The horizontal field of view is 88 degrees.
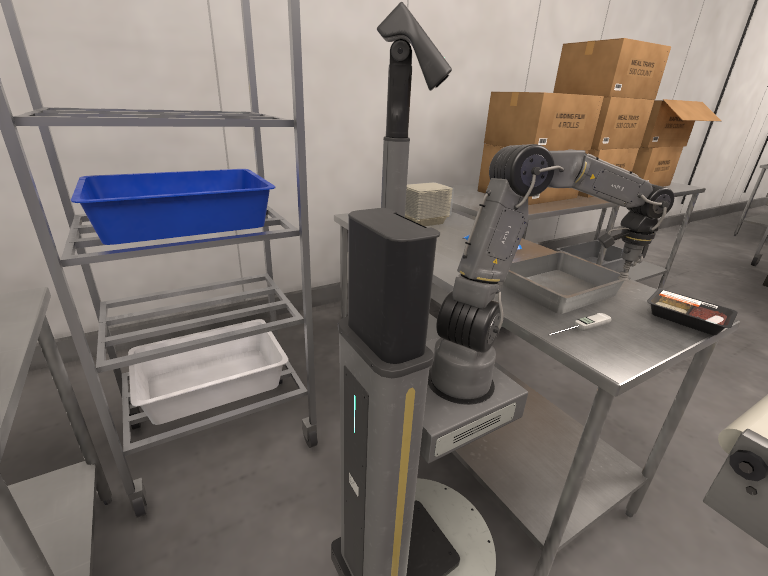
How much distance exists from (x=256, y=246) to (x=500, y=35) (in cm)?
232.6

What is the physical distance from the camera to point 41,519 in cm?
122.0

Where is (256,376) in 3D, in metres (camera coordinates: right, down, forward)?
(-0.507, 0.352, 1.591)

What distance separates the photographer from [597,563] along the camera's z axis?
54.54 inches

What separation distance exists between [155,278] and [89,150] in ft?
2.427

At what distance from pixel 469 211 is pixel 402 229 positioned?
1.626 m

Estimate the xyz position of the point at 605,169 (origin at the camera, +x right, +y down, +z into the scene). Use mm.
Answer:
(461, -247, 833)

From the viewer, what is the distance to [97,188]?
4.507 ft

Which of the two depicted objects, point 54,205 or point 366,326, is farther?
point 54,205

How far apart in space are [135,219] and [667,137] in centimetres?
325.0

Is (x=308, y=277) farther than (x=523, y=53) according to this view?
No

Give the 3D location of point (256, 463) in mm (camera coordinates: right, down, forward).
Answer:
(-541, 745, 1698)

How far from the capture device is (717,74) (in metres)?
4.625

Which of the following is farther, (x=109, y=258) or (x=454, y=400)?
(x=109, y=258)

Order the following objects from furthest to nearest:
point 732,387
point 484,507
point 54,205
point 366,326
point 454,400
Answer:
point 732,387 → point 54,205 → point 484,507 → point 454,400 → point 366,326

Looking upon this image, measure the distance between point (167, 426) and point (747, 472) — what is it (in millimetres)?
2039

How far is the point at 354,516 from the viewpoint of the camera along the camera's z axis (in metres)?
0.947

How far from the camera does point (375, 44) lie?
8.160ft

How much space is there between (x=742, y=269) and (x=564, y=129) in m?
3.286

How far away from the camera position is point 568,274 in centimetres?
142.7

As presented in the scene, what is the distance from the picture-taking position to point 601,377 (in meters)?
0.905

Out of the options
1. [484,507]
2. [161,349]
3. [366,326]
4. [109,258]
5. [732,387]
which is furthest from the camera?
[732,387]

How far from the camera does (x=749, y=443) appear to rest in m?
0.704
